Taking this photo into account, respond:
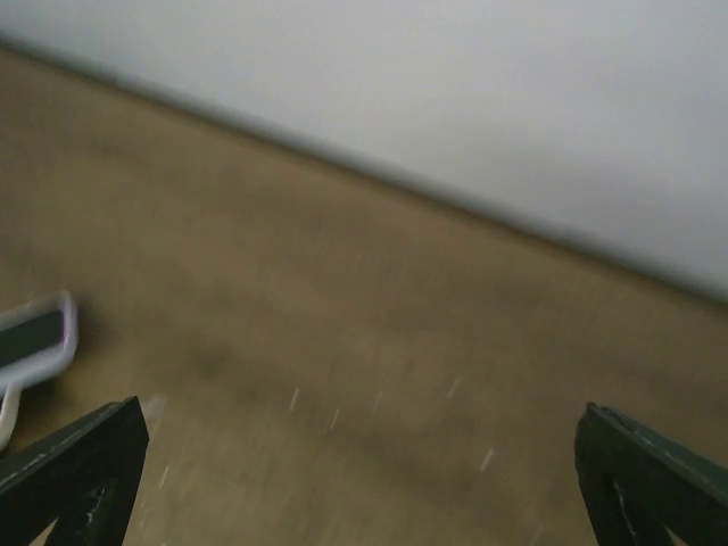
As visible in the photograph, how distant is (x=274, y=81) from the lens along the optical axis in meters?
0.466

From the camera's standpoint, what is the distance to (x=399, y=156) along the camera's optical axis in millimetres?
464

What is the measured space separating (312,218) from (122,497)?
36.4 cm

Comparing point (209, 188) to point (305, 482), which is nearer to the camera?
point (305, 482)

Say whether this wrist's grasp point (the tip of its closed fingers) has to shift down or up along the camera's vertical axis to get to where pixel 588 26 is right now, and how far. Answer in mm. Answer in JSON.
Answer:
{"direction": "up", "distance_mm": 203}

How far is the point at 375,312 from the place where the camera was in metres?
0.376

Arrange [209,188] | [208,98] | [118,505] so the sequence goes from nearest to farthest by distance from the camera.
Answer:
[118,505] → [209,188] → [208,98]

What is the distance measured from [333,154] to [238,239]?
0.159 m

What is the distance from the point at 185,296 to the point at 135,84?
0.362 m

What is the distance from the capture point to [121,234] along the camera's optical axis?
1.381 ft

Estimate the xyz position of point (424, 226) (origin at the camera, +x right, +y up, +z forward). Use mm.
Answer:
(61, 45, 434)

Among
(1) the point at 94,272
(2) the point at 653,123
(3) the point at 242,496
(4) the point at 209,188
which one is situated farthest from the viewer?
(4) the point at 209,188

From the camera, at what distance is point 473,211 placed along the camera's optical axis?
467 millimetres

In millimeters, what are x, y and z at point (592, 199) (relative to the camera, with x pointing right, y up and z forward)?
(208, 66, 398)

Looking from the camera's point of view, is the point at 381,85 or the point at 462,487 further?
the point at 381,85

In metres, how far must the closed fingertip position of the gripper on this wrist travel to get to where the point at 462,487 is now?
0.239

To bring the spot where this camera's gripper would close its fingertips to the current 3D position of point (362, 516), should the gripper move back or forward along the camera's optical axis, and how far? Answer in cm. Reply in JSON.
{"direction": "forward", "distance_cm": 19.0}

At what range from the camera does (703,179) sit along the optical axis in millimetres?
341

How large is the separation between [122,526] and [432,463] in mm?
253

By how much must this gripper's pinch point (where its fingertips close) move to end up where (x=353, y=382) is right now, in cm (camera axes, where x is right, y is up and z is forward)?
(-0.8, -4.9, 24.4)

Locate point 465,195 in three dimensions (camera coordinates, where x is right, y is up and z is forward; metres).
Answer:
(0.108, 0.081, 0.462)

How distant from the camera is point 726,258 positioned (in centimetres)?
38.1

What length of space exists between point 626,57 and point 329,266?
0.903ft

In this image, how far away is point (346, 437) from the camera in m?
0.315

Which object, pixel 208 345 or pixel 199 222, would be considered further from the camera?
pixel 199 222

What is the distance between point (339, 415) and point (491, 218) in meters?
0.264

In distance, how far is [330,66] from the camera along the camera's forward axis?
420mm
